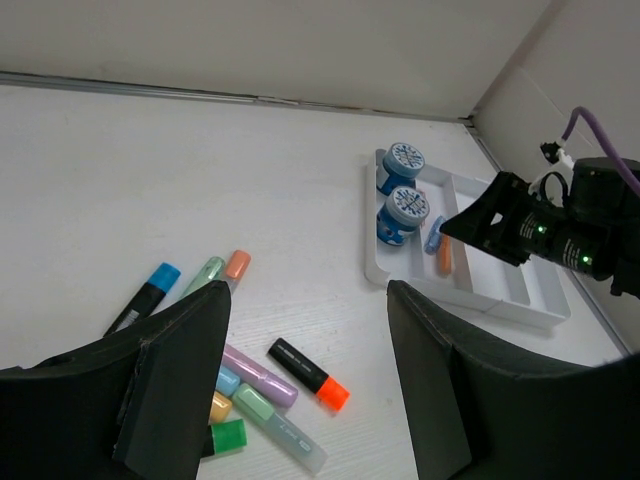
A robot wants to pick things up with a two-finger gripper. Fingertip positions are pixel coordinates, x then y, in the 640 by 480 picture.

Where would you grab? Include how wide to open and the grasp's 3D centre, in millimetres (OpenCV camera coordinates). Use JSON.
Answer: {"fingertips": [[131, 289], [167, 309]], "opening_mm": 46, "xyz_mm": [-192, 60, 431]}

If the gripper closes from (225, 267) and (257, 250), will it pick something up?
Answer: No

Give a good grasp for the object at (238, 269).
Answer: [[221, 289], [243, 249]]

